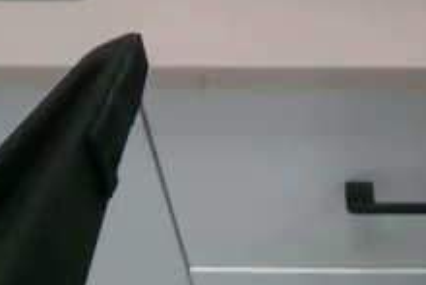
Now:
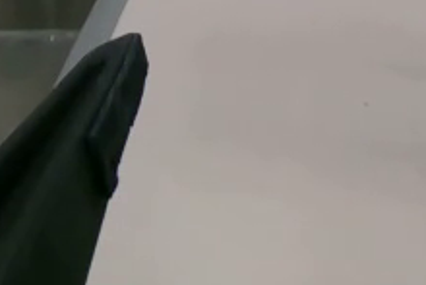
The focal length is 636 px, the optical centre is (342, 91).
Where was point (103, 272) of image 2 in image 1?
hidden
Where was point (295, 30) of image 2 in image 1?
out of view
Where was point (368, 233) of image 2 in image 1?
[352, 29]
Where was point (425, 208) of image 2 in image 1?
[400, 15]
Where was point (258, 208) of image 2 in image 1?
[258, 14]
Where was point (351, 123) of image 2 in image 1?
out of view
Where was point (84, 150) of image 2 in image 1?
on the gripper
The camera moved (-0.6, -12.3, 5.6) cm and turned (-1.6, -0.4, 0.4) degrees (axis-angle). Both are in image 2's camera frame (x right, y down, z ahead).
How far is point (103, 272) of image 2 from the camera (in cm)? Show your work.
In image 1: hidden, so can't triangulate
Depth by eye ≈ 31.6 cm
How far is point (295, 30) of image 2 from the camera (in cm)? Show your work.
In image 1: out of view, so can't triangulate
Depth by eye ≈ 45.5 cm
